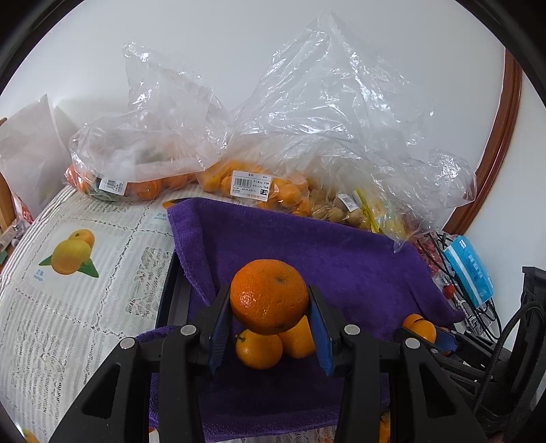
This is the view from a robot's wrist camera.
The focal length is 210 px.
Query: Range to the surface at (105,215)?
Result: Around 19.9 cm.
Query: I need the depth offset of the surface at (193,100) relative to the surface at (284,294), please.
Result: 5.2 cm.
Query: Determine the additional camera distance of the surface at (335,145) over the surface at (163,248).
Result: Estimated 3.1 cm.
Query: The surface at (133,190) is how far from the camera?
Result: Depth: 21.4 cm.
